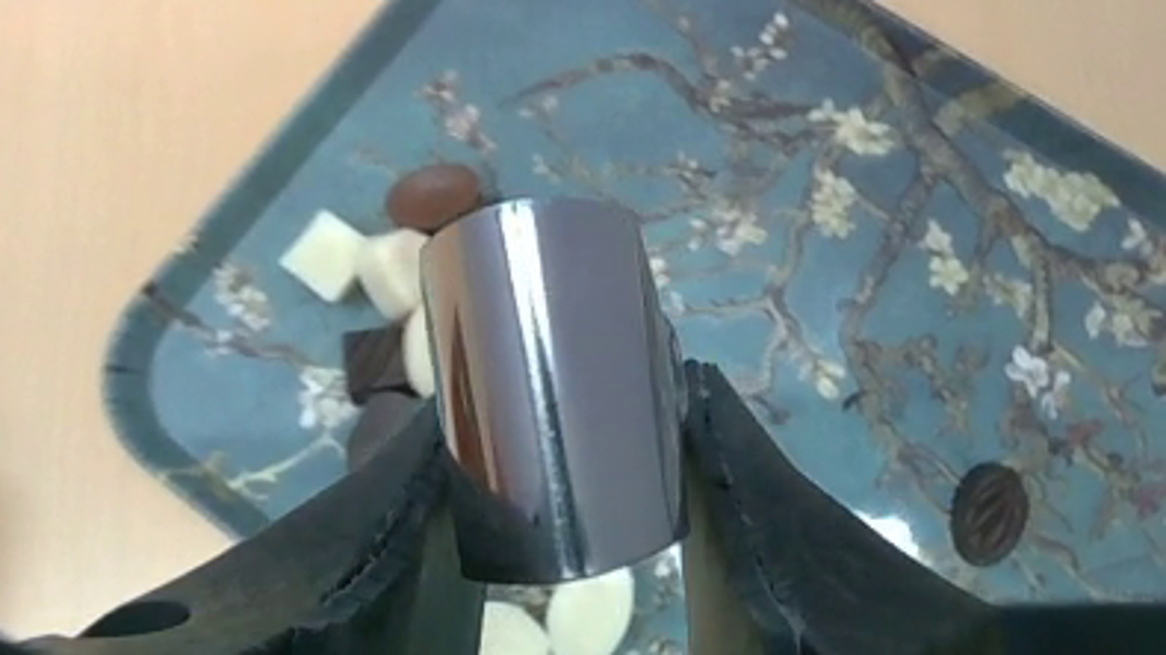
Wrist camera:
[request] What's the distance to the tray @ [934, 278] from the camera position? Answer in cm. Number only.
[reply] 44.4
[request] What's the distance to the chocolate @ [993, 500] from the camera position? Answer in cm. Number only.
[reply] 40.3
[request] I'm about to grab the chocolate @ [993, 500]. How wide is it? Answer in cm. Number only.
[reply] 2.5
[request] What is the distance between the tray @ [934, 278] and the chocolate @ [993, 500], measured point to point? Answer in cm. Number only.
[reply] 8.6
